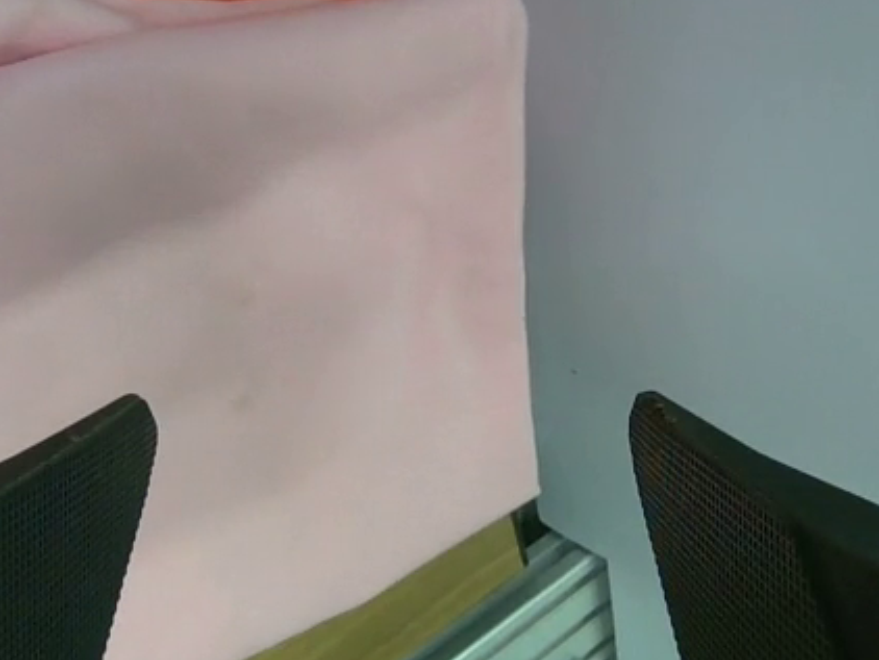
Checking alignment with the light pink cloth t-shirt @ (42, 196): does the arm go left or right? Confirmed: left.
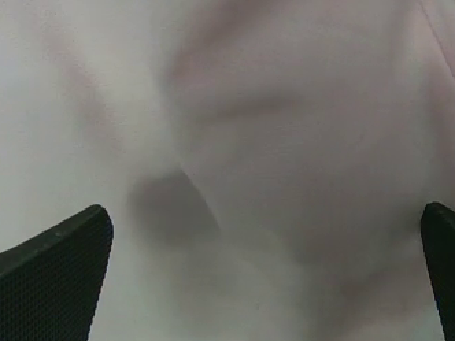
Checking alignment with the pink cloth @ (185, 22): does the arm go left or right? Confirmed: left.
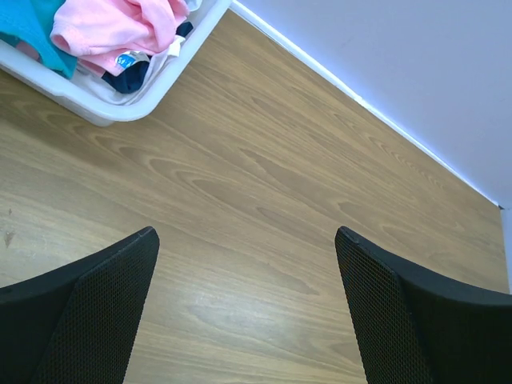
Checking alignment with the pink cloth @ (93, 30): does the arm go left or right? Confirmed: left.
